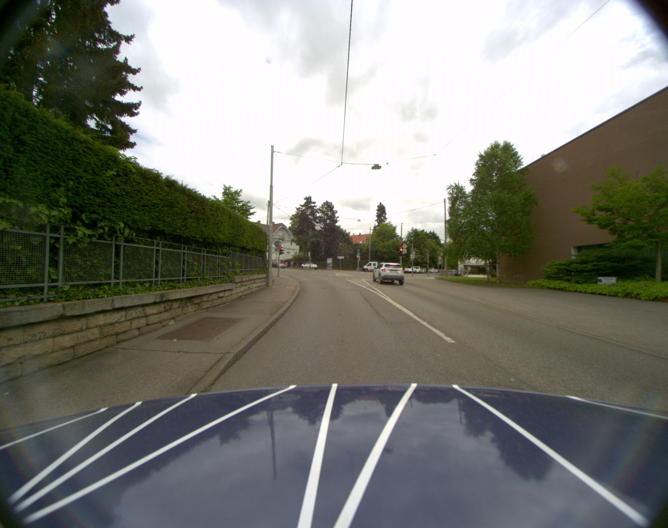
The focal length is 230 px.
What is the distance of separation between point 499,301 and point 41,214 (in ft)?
46.8

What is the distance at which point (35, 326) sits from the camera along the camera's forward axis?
2.77 meters

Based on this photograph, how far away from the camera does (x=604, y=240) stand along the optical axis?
13915 millimetres

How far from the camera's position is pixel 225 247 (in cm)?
771

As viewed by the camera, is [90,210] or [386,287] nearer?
[90,210]

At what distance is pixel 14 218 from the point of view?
8.88 ft

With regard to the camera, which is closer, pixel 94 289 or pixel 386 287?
pixel 94 289

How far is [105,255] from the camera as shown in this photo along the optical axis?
3874 millimetres

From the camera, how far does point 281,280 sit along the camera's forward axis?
20135mm

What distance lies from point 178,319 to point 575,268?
1847cm

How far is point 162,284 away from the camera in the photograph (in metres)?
5.12

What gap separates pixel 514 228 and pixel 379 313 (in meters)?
17.2

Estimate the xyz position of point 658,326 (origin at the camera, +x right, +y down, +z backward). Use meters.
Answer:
(9.40, 1.72, -6.83)

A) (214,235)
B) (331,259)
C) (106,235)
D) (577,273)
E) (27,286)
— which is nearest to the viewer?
(27,286)

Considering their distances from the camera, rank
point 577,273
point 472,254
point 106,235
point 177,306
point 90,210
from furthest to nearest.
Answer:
point 472,254
point 577,273
point 177,306
point 106,235
point 90,210

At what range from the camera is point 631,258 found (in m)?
11.8

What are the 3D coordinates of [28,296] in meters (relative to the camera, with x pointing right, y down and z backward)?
(-3.82, 0.37, -2.92)

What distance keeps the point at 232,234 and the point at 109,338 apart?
4.81 m

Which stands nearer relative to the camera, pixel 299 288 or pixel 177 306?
pixel 177 306

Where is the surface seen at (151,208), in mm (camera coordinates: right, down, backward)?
(-3515, -1102, -4480)

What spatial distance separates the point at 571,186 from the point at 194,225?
74.3ft

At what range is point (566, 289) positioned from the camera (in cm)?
1317

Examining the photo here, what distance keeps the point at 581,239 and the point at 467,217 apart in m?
6.87
